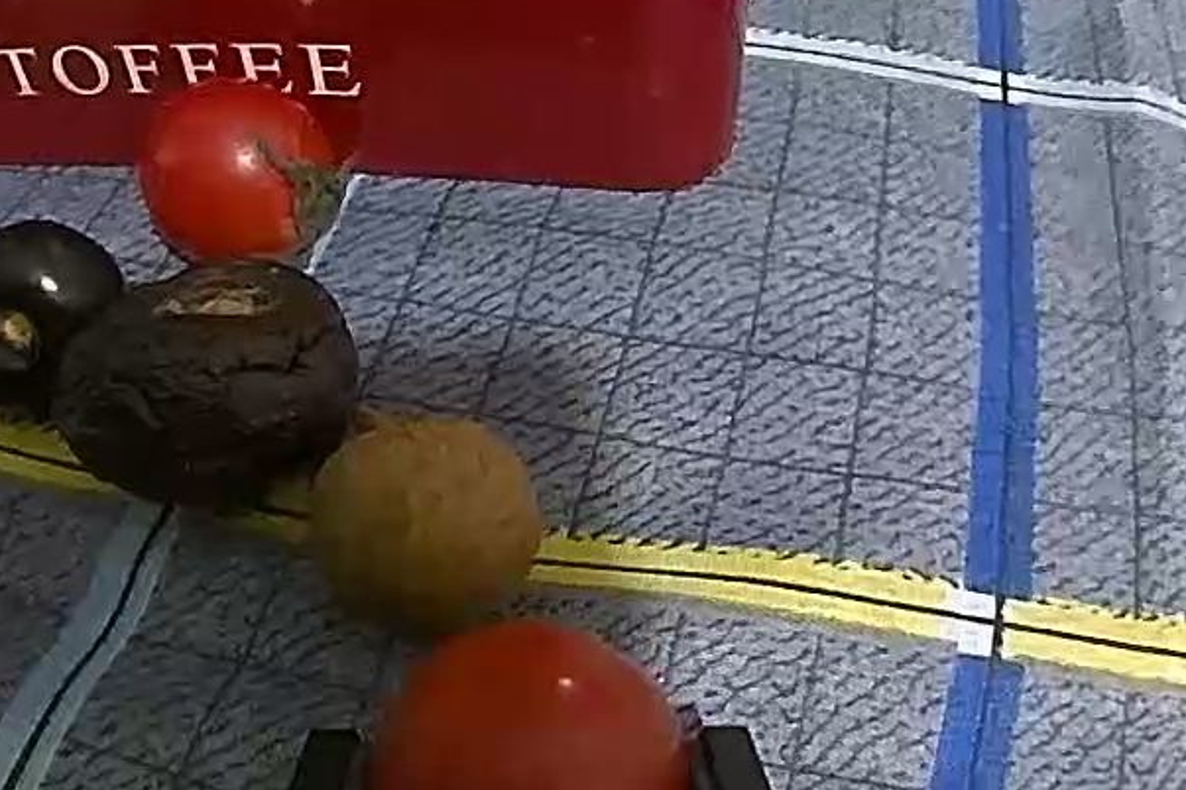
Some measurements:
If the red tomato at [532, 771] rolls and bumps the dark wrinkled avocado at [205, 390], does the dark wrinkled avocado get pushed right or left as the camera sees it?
left

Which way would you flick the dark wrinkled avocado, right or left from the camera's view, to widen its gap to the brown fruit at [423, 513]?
left

